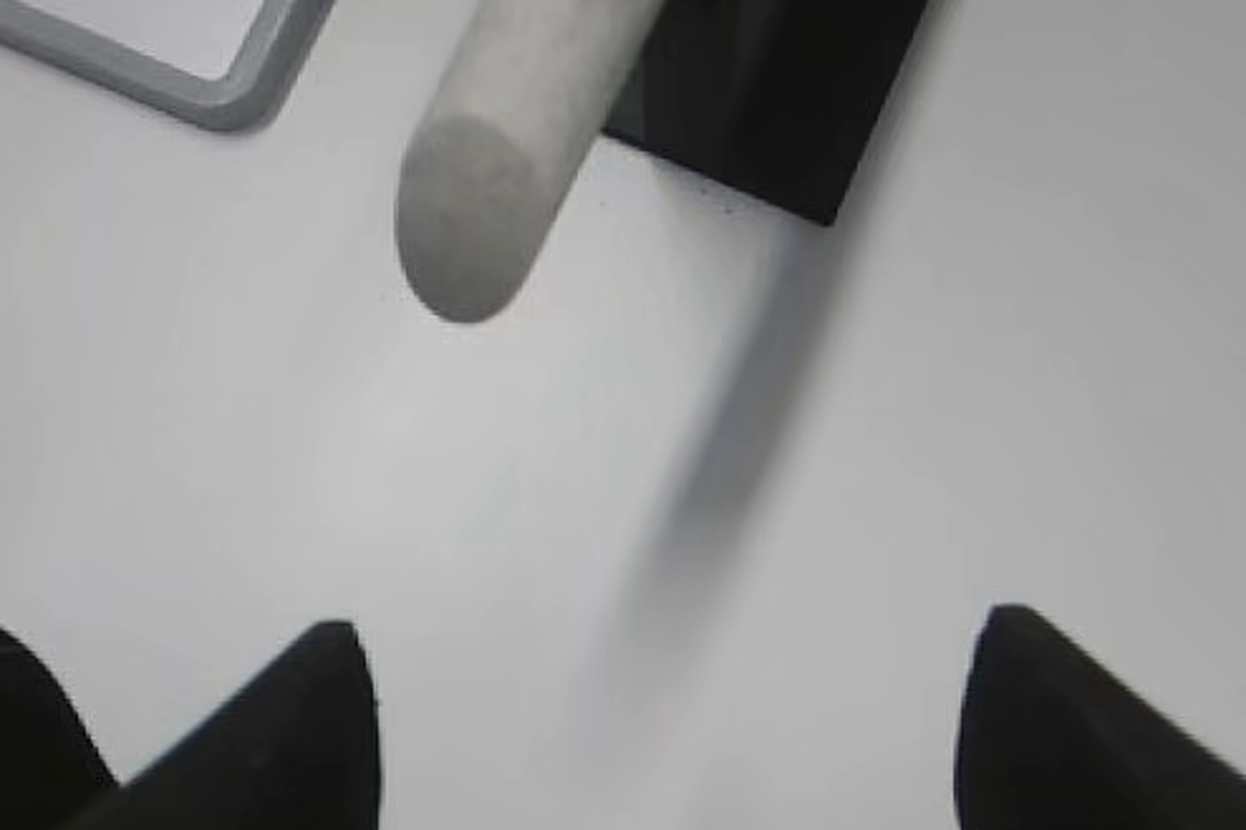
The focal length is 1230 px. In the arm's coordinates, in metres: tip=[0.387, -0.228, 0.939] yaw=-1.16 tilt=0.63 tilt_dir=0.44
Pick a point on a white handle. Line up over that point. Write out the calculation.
White handle: at (561, 26)
Going straight down, the gripper lands at: (677, 718)
Offset right in the picture: about -0.012 m
Offset up in the picture: about 0.077 m
Picture right, in the arm's axes = (cos(yaw), sin(yaw)) = (cos(-1.16), sin(-1.16)) = (0.399, -0.917)
Picture up, in the arm's axes = (-sin(yaw), cos(yaw)) = (0.917, 0.399)
Move = offset right * picture right + offset up * picture up = -0.012 * (0.399, -0.917) + 0.077 * (0.917, 0.399) = (0.066, 0.042) m
Target = tip + move = (0.387, -0.228) + (0.066, 0.042) = (0.453, -0.186) m
Length of the move = sqrt(0.066^2 + 0.042^2) = 0.078 m
Already lined up (within 0.02 m)? 0.078 >= 0.02, so no
